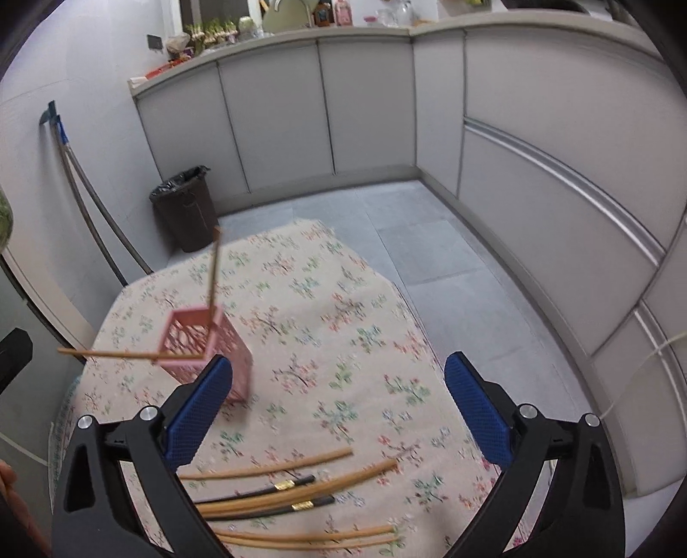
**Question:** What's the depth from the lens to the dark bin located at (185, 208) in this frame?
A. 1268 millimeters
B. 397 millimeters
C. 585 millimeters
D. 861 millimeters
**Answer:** D

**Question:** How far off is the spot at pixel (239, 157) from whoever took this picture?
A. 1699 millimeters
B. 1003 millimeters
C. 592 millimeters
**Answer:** B

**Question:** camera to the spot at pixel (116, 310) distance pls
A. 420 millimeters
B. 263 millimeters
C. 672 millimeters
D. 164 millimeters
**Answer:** A

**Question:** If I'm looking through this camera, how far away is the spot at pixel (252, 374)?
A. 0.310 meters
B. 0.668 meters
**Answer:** A

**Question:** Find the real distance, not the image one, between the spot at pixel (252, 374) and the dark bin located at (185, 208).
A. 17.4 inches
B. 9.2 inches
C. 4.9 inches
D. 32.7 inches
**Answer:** D

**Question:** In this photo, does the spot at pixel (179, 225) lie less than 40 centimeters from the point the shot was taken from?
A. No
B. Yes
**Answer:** A

